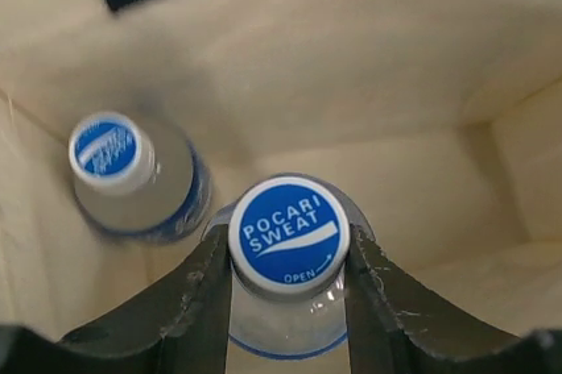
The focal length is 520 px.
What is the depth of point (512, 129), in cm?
38.9
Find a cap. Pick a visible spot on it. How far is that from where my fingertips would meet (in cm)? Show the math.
Where the fingertips would meet: pixel (289, 237), depth ≈ 14.9 cm
Cap: pixel (289, 228), depth ≈ 12.8 cm
Forward = object depth - fingertip depth = 12.8 - 14.9 = -2.1 cm
Right of the fingertips ≈ 0.0 cm
Down from the fingertips ≈ -0.5 cm
Total distance = √(forward² + right² + down²) = √((-2.1)² + 0.0² + (-0.5)²) = 2.2 cm
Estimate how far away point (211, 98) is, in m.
0.28
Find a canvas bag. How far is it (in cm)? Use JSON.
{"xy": [490, 66], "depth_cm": 30.5}
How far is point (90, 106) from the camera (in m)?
0.23
